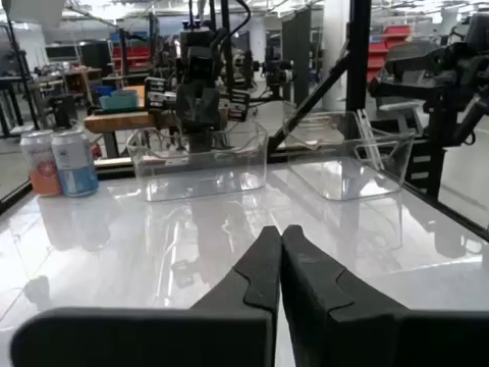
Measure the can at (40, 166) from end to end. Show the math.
Real size ~ 12.6 cm
Edge pixels: (35, 131), (45, 195)
Size in pixels = sqrt((45 - 35)**2 + (195 - 131)**2) = 65 px
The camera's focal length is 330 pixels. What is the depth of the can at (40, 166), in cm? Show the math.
Depth = focal length * real size / size in pixels = 330 * 12.6 / 65 = 64.0 cm
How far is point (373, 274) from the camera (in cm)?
37.6
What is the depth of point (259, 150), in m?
0.633
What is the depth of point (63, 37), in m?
3.909
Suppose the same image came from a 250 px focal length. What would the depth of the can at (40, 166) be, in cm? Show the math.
Depth = focal length * real size / size in pixels = 250 * 12.6 / 65 = 48.5 cm
